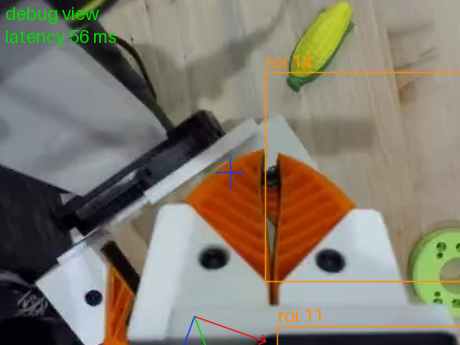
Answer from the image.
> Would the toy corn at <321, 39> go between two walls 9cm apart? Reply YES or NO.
YES
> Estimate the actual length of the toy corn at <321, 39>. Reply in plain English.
The longest visible dimension of the toy corn at <321, 39> is 9.3cm.
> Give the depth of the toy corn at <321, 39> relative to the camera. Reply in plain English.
In this image, the depth of the toy corn at <321, 39> is roughly 36.2cm.
